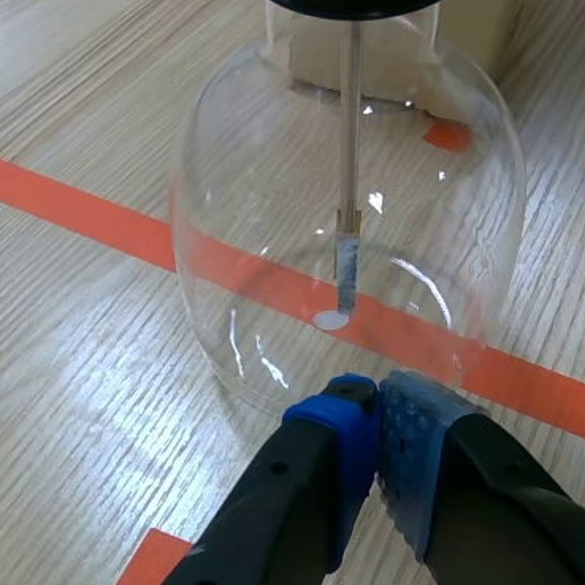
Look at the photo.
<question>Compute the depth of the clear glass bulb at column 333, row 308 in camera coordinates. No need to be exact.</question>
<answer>About 212 mm.</answer>
